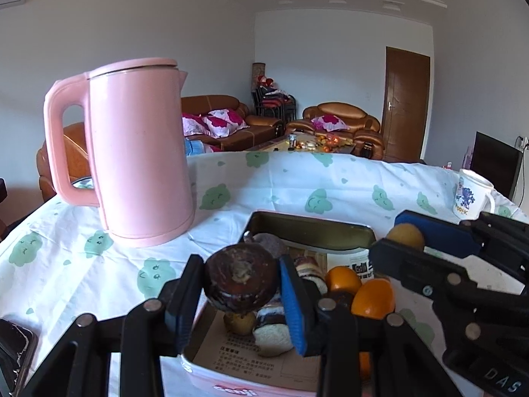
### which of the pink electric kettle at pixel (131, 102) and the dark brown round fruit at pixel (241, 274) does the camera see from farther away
the pink electric kettle

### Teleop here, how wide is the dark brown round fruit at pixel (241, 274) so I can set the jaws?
0.035 m

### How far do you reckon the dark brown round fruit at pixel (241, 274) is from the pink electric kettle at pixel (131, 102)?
0.213 m

